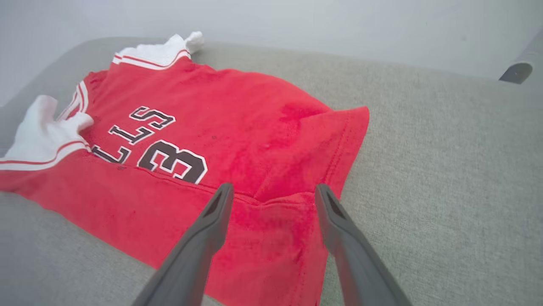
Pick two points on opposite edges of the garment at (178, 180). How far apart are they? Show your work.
Real size ≈ 22.6 cm
Edge pixels: (146, 263), (221, 70)
Size in pixels = √((221 − 146)² + (263 − 70)²) = 207 px
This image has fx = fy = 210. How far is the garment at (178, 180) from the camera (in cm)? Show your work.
Distance from the camera = focal length × real size / size in pixels = 210 × 22.6 / 207 = 22.9 cm
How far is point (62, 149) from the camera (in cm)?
23.4
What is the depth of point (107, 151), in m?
0.245
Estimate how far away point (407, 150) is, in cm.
20.0
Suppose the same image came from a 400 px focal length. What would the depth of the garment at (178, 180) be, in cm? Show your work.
Distance from the camera = focal length × real size / size in pixels = 400 × 22.6 / 207 = 43.7 cm
